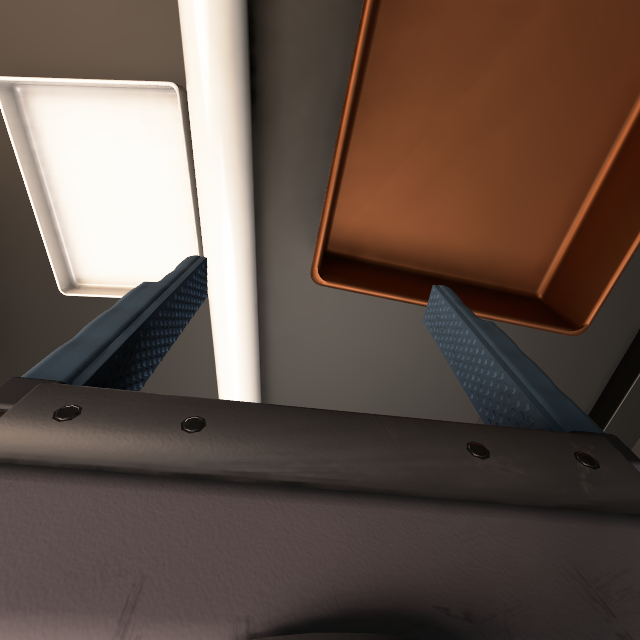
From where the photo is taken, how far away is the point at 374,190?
0.344 m

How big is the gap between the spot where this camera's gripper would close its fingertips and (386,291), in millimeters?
124

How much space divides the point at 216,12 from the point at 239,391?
1.107 feet

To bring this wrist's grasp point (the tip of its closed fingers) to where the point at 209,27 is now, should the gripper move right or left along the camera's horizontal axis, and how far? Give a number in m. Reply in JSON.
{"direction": "left", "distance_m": 0.080}

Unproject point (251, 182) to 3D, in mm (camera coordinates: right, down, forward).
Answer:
(-62, -125, 322)

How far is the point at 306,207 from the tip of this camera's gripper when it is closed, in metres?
0.182

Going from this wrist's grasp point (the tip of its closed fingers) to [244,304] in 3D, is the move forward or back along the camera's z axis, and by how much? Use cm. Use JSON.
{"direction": "forward", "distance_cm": 15.4}

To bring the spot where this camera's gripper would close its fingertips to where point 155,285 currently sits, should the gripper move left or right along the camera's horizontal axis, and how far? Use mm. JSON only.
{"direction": "left", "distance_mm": 71}

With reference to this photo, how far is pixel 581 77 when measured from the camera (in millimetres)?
299

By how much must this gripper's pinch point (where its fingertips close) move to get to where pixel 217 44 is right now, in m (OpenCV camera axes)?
(-0.075, -0.186, 0.055)

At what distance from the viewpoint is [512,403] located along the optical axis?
0.397ft

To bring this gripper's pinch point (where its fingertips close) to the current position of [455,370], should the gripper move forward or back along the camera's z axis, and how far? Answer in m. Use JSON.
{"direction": "back", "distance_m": 0.043}

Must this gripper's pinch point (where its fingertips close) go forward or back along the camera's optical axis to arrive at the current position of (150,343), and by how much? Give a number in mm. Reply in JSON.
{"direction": "back", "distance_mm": 76}

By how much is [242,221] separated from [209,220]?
0.029 m

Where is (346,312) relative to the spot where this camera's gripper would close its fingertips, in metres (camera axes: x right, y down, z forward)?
(0.031, 0.009, 0.205)

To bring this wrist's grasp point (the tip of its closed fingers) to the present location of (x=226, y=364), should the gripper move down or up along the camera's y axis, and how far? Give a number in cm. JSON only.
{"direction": "down", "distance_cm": 6.6}

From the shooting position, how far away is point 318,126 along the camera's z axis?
0.328 meters

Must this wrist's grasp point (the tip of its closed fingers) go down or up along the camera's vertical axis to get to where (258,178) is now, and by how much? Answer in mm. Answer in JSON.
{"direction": "up", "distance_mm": 122}

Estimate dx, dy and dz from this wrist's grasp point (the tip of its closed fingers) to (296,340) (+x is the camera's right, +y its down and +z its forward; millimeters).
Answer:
(-28, 42, 224)
